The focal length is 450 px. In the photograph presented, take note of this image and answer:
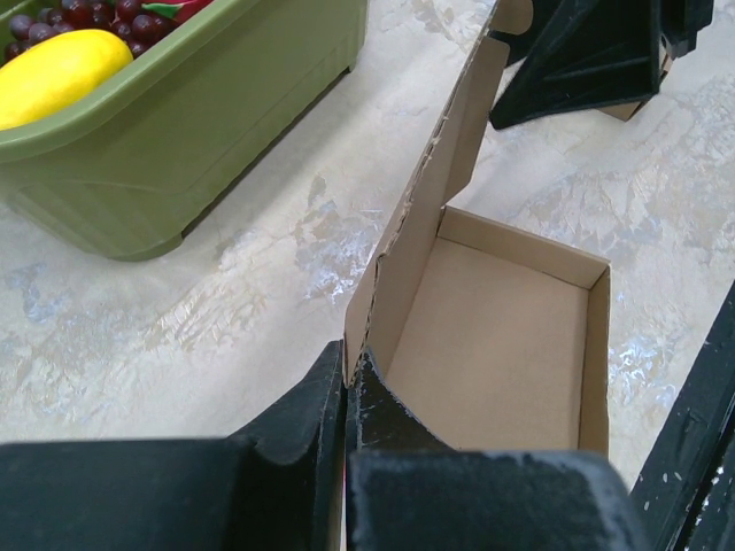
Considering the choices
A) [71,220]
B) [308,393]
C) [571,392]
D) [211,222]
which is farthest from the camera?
[211,222]

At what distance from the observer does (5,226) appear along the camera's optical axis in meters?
0.367

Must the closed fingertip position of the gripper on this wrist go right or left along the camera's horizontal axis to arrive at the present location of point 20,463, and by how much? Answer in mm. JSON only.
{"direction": "left", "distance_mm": 18}

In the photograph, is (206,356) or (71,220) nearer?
(71,220)

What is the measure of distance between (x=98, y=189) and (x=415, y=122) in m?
0.280

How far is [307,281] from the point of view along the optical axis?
358mm

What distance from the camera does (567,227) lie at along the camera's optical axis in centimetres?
38.7

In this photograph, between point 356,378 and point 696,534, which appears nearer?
point 356,378

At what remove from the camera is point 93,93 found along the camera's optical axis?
0.211m

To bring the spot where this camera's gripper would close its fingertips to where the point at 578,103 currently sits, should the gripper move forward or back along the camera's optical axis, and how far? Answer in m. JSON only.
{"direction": "forward", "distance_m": 0.084}

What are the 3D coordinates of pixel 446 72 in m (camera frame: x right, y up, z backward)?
(0.073, 0.211, -0.456)

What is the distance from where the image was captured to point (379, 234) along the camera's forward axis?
377 millimetres

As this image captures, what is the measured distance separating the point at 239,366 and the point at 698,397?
1.130 feet

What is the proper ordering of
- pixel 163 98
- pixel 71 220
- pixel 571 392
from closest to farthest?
1. pixel 163 98
2. pixel 71 220
3. pixel 571 392

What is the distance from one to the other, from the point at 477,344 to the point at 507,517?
0.300m

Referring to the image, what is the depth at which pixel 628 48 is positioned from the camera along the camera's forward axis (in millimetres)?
207

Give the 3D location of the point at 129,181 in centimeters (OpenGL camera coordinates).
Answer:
(-14.8, 5.8, -26.7)

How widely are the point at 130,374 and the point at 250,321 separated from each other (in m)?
0.093

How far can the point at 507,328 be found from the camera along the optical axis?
32.9 centimetres

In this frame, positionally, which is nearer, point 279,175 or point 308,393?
point 308,393

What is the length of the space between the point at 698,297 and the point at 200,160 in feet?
1.329

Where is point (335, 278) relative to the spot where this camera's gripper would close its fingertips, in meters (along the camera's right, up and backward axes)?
(-0.023, 0.025, -0.212)

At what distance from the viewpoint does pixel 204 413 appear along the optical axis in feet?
1.033

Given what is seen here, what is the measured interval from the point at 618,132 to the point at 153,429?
1.574ft

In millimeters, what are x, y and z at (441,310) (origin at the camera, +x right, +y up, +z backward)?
(49, -23, -333)

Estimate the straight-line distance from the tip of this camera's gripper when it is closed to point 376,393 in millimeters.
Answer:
50

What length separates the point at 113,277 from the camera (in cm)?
35.3
